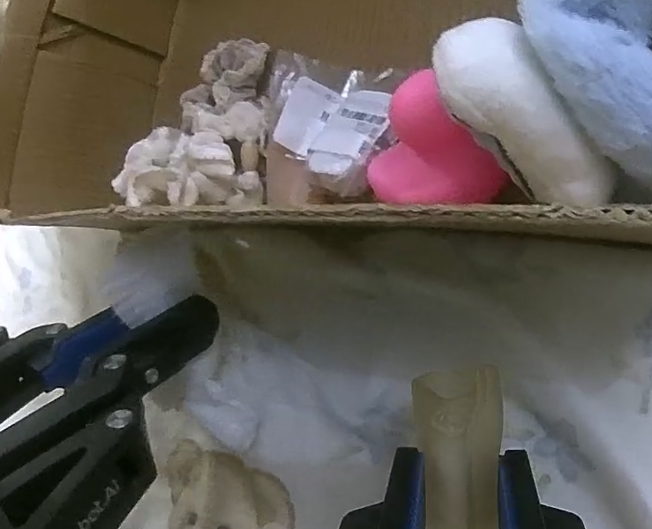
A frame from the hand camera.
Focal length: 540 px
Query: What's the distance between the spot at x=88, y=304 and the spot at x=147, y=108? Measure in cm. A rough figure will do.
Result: Straight line: 11 centimetres.
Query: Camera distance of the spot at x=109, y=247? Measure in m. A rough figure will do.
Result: The spot at x=109, y=247 sits about 0.27 metres away.
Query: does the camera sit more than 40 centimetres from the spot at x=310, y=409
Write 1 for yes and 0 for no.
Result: 0
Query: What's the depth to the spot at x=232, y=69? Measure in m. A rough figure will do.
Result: Somewhere near 0.24 metres.
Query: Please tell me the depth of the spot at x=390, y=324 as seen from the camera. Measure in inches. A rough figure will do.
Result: Around 7 inches.
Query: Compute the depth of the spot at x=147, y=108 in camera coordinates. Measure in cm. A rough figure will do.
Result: I'd estimate 28 centimetres.
